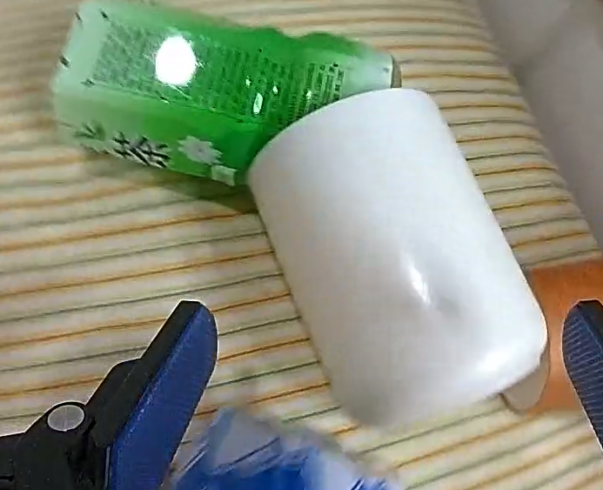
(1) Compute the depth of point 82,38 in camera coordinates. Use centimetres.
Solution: 16.1
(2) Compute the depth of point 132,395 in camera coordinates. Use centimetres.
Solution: 8.8
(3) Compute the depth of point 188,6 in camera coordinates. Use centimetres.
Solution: 24.3
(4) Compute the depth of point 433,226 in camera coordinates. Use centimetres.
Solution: 14.5
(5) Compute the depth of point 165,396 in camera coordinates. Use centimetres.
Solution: 9.4
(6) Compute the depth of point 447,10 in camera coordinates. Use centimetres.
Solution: 27.1
